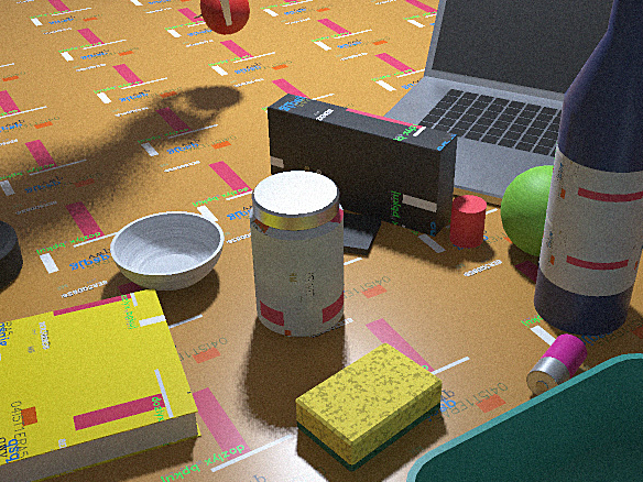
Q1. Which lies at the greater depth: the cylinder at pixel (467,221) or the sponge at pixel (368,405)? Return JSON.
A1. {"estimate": "cylinder"}

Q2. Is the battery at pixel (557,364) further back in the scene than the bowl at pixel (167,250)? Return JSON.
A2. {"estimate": false}

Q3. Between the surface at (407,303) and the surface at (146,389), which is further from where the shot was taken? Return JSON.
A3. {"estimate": "surface at (407,303)"}

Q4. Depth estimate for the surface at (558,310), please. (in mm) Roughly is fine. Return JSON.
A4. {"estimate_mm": 699}

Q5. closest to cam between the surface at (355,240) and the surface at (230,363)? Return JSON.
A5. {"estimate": "surface at (230,363)"}

